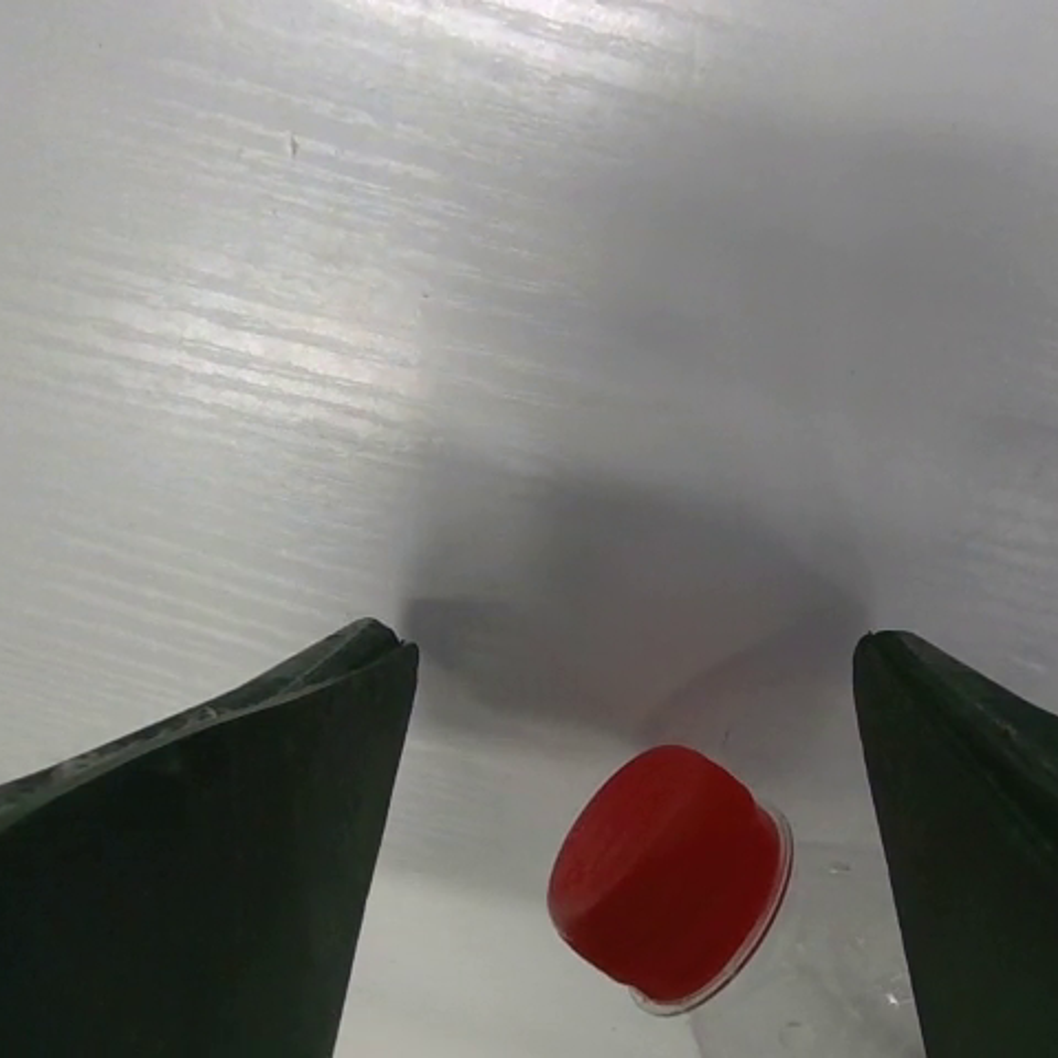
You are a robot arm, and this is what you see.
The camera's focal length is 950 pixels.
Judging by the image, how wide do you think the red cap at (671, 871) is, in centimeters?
about 3.2 centimeters

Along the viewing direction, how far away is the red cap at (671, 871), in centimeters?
about 13.5 centimeters

